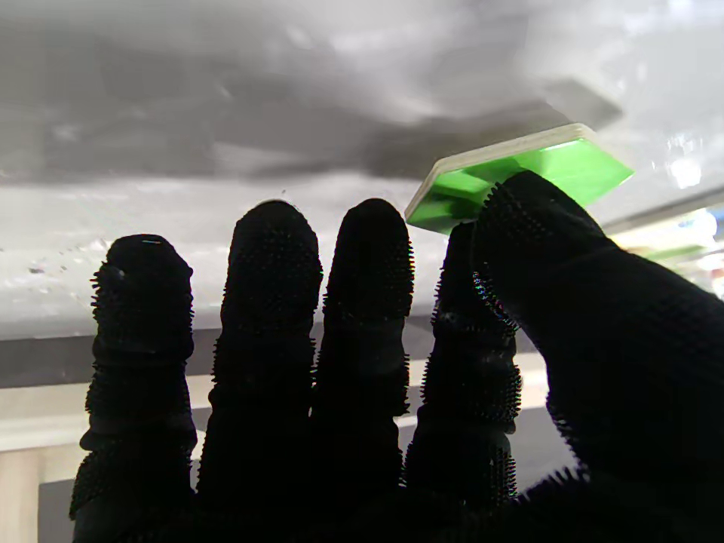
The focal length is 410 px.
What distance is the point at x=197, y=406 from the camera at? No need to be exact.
49 centimeters
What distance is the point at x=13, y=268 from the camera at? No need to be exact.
15 centimeters
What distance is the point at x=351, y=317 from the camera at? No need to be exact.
10 centimeters
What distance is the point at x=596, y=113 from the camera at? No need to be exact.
9 centimeters
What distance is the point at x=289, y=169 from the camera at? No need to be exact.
10 centimeters
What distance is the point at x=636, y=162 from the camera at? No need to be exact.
12 centimeters
